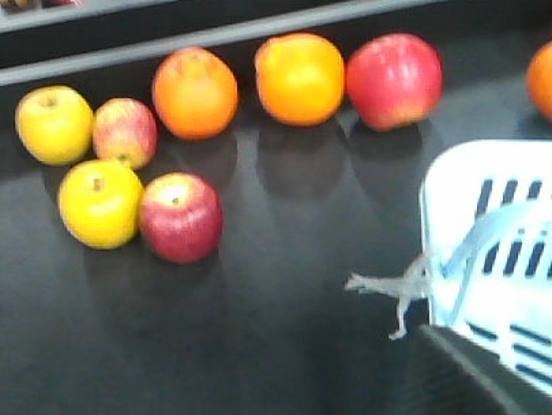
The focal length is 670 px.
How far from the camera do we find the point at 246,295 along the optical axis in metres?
0.598

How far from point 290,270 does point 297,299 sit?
0.103ft

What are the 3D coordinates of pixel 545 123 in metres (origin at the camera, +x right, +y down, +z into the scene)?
(0.276, -0.087, 0.736)

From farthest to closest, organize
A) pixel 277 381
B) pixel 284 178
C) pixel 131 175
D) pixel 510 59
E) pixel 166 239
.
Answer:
pixel 510 59 → pixel 284 178 → pixel 131 175 → pixel 166 239 → pixel 277 381

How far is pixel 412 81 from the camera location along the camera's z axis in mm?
676

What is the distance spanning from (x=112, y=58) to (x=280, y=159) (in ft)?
0.715

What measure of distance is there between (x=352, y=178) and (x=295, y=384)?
23.5cm

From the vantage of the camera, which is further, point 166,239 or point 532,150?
point 166,239

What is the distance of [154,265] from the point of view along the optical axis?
62.1 cm

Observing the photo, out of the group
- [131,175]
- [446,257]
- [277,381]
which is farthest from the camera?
[131,175]

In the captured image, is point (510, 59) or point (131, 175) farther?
point (510, 59)

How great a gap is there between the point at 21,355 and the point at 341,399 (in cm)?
27.0

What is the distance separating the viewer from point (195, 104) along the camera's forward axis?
2.249ft

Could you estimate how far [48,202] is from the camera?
680mm

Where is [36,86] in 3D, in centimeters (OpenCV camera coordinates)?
(-26.5, -13.4, 72.4)

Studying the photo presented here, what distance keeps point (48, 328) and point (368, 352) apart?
0.902ft

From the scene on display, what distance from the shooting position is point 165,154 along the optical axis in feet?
2.372

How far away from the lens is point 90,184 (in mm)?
605

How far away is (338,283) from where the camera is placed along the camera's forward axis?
605 mm

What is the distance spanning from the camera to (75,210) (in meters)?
0.596

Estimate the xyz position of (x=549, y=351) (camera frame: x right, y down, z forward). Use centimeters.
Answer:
(21.1, 11.2, 55.7)

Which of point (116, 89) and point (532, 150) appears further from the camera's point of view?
point (116, 89)

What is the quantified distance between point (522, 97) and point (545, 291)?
264mm
